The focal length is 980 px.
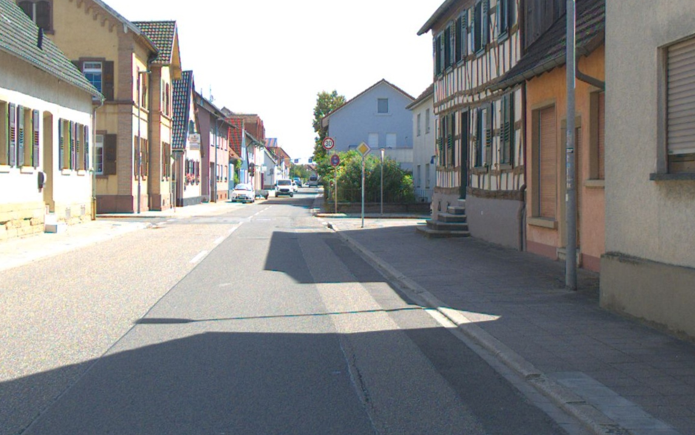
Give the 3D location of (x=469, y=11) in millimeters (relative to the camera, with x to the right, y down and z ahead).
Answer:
(3314, -5318, 26505)

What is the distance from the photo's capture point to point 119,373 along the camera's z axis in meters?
7.72

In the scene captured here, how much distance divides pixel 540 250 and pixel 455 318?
27.0ft

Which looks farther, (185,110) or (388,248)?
(185,110)

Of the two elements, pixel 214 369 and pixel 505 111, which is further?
pixel 505 111

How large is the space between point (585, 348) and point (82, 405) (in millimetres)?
4611

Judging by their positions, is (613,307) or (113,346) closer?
(113,346)

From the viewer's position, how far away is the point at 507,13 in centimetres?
2103

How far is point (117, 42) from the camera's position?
45545mm

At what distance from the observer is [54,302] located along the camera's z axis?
12.4 meters

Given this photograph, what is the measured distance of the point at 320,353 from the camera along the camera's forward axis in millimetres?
8901

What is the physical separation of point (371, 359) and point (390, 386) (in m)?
1.05

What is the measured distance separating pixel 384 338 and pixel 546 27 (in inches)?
462

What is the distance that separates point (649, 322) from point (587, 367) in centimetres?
242

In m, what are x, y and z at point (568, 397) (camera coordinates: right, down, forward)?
(1.58, 1.22, 7.13)

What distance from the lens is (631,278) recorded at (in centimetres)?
1096

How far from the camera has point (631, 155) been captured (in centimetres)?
1109

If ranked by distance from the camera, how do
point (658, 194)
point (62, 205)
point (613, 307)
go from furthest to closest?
1. point (62, 205)
2. point (613, 307)
3. point (658, 194)

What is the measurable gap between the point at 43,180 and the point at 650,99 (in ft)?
68.4

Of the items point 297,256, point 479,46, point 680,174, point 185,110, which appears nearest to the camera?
point 680,174

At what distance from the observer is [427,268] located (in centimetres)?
1755

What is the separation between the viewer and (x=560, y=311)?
37.6ft

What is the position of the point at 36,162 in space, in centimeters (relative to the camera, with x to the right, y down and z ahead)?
(-872, -146, 2706)
